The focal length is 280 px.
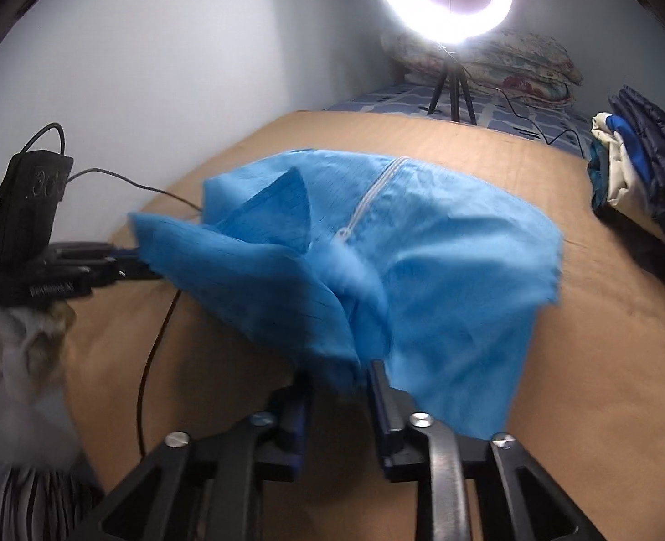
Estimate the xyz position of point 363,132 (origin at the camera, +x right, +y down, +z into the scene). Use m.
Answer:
(0.053, -0.238, 0.440)

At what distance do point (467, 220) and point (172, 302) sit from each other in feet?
0.803

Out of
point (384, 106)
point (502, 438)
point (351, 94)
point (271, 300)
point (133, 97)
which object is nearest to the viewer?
point (502, 438)

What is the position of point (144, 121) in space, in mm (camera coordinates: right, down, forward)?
(-359, -296, 394)

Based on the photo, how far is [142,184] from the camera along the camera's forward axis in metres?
0.442

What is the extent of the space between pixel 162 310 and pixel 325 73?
0.809 metres

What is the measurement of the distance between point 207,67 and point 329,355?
0.646 metres

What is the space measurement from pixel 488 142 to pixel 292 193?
0.376m

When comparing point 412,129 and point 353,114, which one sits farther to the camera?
point 353,114

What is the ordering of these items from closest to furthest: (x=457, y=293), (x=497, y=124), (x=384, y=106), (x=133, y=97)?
(x=457, y=293) → (x=133, y=97) → (x=497, y=124) → (x=384, y=106)

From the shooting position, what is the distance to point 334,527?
9.3 centimetres

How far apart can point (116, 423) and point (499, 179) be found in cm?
45.2

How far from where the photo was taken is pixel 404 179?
18.9cm

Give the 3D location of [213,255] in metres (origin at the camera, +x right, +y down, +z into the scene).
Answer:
(-0.048, -0.007, 0.107)

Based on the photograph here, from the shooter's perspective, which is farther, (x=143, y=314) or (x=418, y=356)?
(x=143, y=314)

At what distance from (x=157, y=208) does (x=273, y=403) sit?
445 millimetres

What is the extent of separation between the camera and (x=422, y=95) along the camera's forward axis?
720 millimetres

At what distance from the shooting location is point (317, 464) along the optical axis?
4.71 inches

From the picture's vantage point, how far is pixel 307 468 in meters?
0.118

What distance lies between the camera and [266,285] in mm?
101

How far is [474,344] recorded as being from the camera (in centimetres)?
12.6

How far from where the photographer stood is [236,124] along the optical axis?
563mm

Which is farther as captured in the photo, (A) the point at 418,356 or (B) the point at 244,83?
(B) the point at 244,83
